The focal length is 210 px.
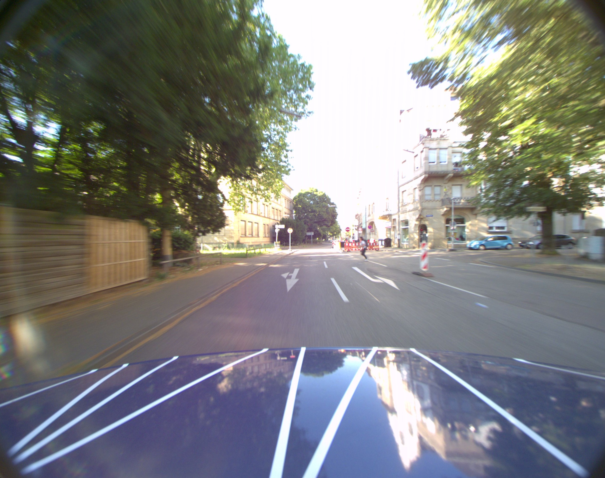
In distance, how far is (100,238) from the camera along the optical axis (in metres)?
5.13

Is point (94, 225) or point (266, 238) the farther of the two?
point (266, 238)

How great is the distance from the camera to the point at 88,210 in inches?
194

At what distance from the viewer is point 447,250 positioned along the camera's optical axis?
23803 millimetres

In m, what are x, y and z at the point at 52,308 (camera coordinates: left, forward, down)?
(4.92, 4.16, 1.30)

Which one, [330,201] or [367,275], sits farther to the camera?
[330,201]

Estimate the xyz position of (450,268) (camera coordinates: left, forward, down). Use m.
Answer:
(-7.91, 11.46, 1.46)

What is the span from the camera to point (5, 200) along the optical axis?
141 inches

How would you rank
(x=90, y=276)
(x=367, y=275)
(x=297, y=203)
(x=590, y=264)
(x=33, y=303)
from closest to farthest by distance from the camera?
(x=33, y=303) < (x=90, y=276) < (x=367, y=275) < (x=590, y=264) < (x=297, y=203)

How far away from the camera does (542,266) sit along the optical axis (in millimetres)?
10659

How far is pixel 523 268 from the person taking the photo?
10.4m

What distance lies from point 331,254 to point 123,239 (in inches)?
763

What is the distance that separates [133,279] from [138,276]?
195 millimetres

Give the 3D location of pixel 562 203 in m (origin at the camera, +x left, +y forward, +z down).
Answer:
(-15.29, 12.54, -2.24)

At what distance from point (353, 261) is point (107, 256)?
44.2ft

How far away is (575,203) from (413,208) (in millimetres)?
14649

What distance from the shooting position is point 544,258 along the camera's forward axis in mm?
13443

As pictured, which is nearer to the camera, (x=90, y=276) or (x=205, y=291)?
(x=90, y=276)

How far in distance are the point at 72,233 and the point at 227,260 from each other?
11194 mm

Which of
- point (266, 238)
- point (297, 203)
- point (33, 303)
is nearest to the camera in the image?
point (33, 303)

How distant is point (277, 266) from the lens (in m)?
13.1

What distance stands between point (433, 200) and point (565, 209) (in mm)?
12192

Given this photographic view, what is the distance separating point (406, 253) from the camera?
73.3 feet
